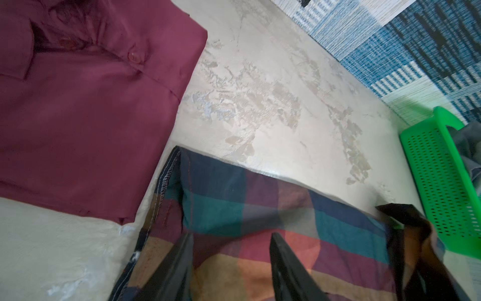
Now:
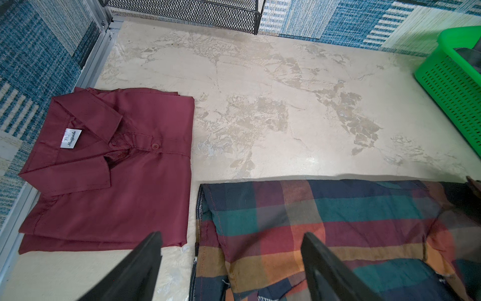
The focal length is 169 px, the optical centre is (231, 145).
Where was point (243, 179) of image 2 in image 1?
[237, 162]
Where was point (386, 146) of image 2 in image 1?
[372, 187]
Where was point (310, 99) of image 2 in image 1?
[322, 111]
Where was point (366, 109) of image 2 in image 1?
[363, 145]
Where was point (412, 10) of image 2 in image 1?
[420, 77]
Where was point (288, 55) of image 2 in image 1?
[313, 57]
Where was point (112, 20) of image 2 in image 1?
out of view
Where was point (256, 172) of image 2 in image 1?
[253, 161]
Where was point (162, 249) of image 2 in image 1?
[87, 220]
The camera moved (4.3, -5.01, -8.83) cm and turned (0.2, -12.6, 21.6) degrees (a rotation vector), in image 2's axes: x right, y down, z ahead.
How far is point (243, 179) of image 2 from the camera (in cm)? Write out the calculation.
In image 1: (237, 162)
Lens distortion: small
Corrected for the turn = (237, 162) rotated by (-0.2, 12.6, -21.6) degrees = (281, 153)
Disparity in x = 281 - 243 = 38 px
Pixels from centre = 281 - 231 = 50 px
Depth = (focal length * move right - pixels from centre * move ahead) / disparity = (169 * 4.3 - 50 * (-8.83)) / 38 = (726.7 - (-441.5)) / 38 = 1168.2 / 38 = 30.7 cm
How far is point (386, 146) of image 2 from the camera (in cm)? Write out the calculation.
In image 1: (372, 187)
Lens distortion: small
Corrected for the turn = (372, 187) rotated by (-0.2, 12.6, -21.6) degrees = (458, 121)
Disparity in x = 458 - 386 = 72 px
Pixels from centre = 458 - 231 = 227 px
Depth = (focal length * move right - pixels from centre * move ahead) / disparity = (169 * 4.3 - 227 * (-8.83)) / 72 = (726.7 - (-2004.41)) / 72 = 2731.11 / 72 = 37.9 cm
